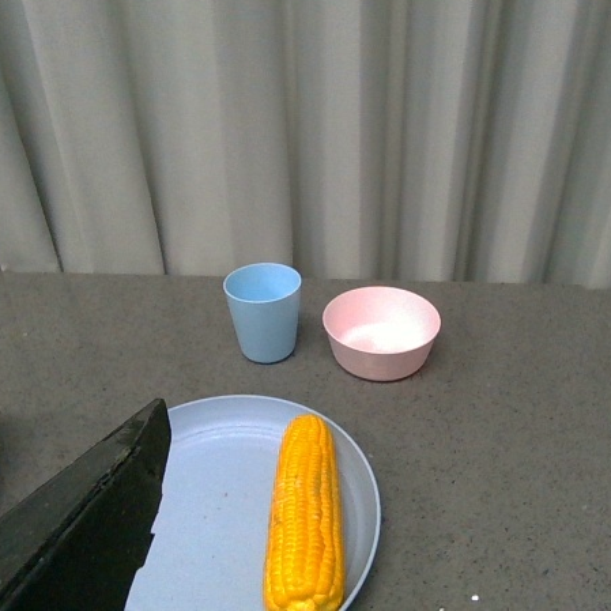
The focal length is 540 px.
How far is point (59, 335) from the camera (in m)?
0.601
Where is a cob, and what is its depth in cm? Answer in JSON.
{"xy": [304, 569], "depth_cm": 30.8}
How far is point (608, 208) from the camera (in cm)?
65.0
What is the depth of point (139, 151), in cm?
63.8
